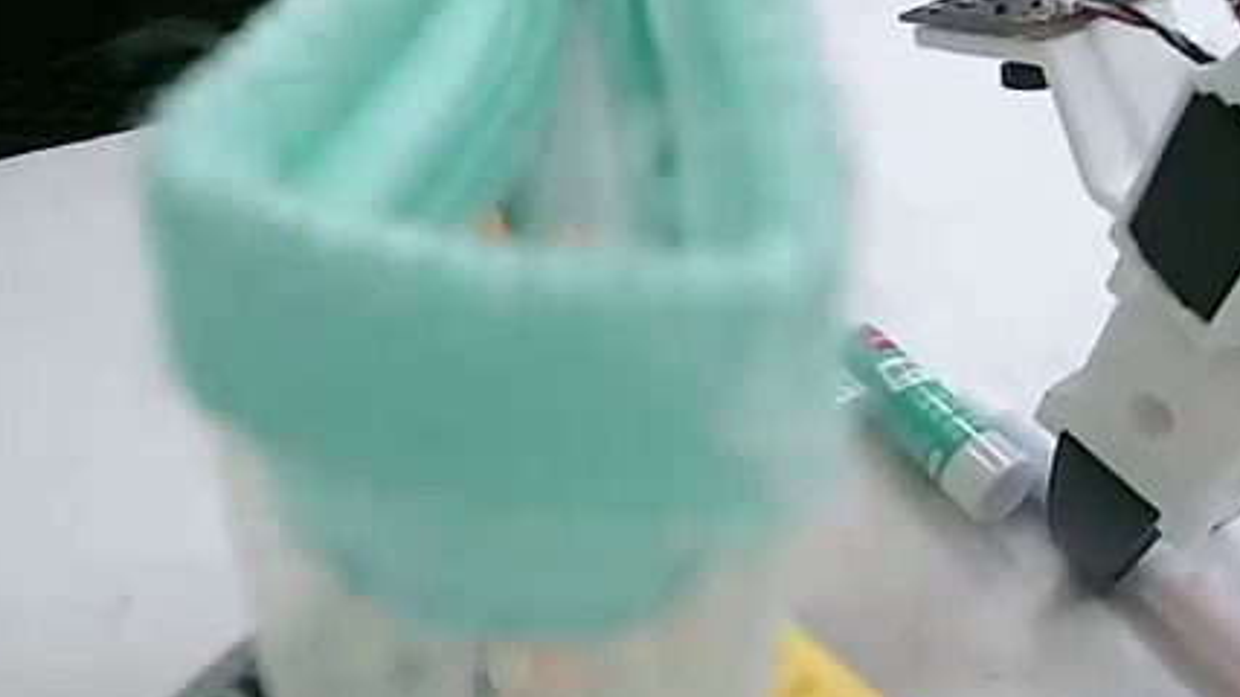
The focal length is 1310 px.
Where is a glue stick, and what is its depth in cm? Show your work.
Pixel: (968, 460)
Endpoints: (846, 352), (1019, 503)
Apparent size = √((1019 − 846)² + (503 − 352)²) = 230 px
Actual size ≈ 5.9 cm
Distance from the camera = focal length × actual size ÷ apparent size = 1310 × 5.9 ÷ 230 = 33.6 cm
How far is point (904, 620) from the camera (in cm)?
30.6
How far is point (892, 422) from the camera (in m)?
0.341
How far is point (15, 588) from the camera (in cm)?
31.1
